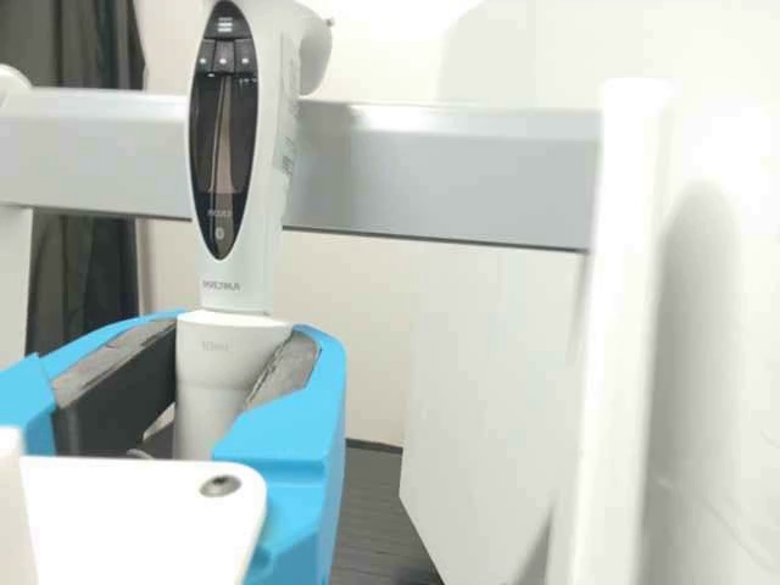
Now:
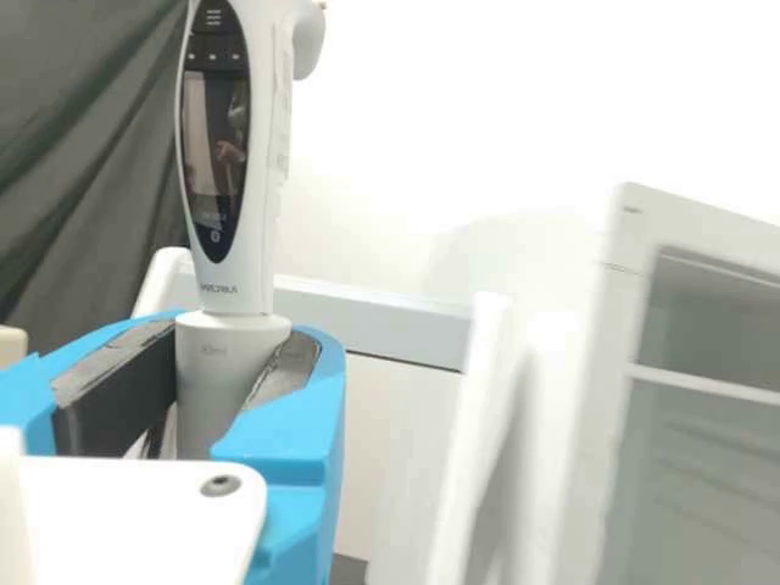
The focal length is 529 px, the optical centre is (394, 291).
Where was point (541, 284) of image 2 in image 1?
[729, 54]
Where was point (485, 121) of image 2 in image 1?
out of view
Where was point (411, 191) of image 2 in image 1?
[393, 0]
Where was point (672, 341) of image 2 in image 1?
out of view
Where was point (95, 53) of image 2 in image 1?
out of view
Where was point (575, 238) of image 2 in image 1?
out of view
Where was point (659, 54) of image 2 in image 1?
out of view
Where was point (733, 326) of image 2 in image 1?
out of view
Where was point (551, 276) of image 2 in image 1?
[760, 29]
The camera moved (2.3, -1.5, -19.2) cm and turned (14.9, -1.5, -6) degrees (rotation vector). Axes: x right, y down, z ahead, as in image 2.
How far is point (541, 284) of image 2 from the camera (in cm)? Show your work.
Match in image 1: (729, 54)
Lens distortion: small
Without the rotation = (729, 54) rotated by (-14.9, 1.5, 6) degrees = (740, 236)
Disparity in x = 740 - 541 = 199 px
Pixels from centre = 740 - 394 = 346 px
Depth = (focal length * move right - pixels from centre * move ahead) / disparity = (529 * 2.3 - 346 * (-19.2)) / 199 = (1216.7 - (-6643.2)) / 199 = 7859.9 / 199 = 39.5 cm
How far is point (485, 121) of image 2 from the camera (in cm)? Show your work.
Match in image 1: out of view, so can't triangulate
Depth ≈ 113.1 cm
